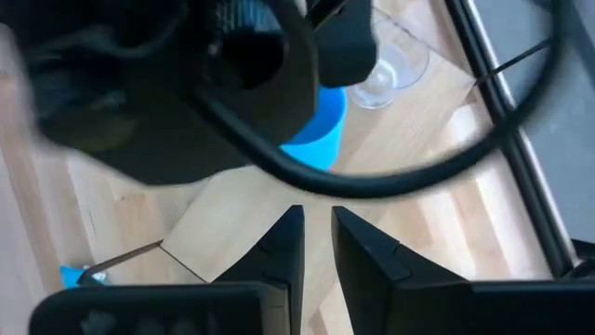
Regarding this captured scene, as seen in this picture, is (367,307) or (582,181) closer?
(367,307)

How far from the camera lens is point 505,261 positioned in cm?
40.6

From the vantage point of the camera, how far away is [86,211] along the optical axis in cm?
40.7

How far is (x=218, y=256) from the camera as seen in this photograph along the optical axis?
0.359 meters

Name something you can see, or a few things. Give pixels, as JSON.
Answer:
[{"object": "small clear glass cup", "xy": [390, 69]}]

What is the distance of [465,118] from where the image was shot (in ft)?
1.397

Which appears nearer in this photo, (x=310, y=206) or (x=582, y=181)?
(x=310, y=206)

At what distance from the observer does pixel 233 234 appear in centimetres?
36.2

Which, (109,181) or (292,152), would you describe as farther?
(109,181)

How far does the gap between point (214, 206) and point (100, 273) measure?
0.604 feet

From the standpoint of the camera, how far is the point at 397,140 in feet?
1.241

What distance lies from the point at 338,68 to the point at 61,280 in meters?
0.455

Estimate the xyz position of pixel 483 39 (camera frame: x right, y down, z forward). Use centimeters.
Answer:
(26.7, -18.1, 42.3)

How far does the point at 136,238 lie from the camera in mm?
404

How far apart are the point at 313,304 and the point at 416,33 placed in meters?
0.394

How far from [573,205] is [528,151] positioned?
98mm

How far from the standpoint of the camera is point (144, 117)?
0.205 ft

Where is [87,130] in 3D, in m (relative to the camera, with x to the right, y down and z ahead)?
(-0.041, -0.007, 0.059)
